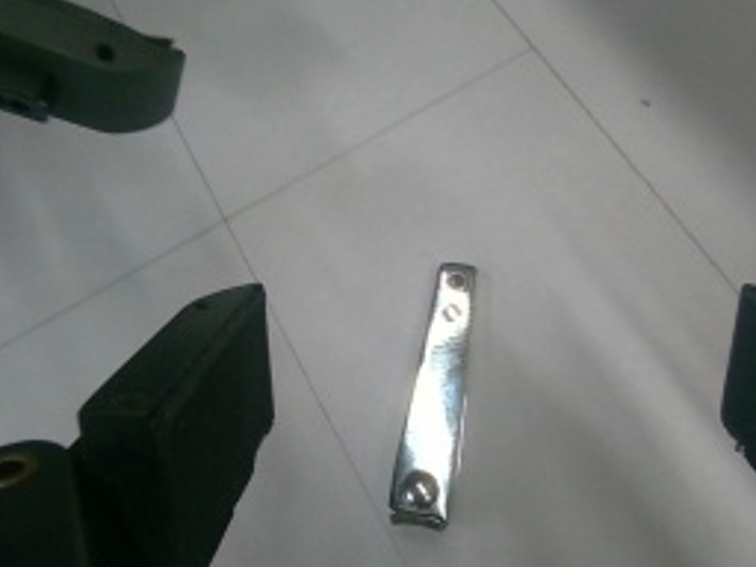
the nail clipper real-world length (centimetres) = 5.7
camera range to the nail clipper (centimetres) = 13.4
